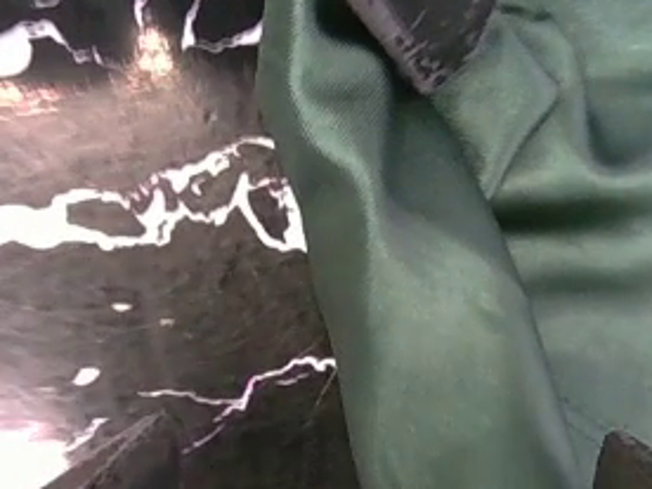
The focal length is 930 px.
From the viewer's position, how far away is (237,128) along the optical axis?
0.621ft

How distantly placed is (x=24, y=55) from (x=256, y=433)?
8.6 centimetres

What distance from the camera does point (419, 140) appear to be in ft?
0.57

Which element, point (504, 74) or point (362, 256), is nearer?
point (362, 256)

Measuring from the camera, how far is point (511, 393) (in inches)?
6.26

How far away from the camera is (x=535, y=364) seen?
6.38 inches

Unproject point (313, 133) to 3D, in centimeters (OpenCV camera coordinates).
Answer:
(-0.2, -1.8, 15.4)

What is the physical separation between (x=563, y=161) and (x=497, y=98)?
2.0 centimetres

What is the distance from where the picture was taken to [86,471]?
122 millimetres

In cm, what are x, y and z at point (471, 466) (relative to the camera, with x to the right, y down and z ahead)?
(2.5, 3.9, 15.9)

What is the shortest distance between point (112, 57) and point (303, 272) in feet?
0.18

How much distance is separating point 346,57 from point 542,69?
0.180ft

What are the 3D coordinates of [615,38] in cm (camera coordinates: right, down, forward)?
(6.2, -4.4, 19.9)

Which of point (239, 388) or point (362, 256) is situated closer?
point (362, 256)

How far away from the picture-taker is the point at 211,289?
0.19 meters

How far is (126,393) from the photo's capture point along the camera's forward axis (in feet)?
0.61

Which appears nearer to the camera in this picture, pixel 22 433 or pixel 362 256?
pixel 362 256

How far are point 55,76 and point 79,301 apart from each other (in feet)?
0.14

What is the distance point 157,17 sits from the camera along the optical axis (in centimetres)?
18.8

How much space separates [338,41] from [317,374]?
69mm

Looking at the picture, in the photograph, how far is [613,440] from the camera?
0.437ft
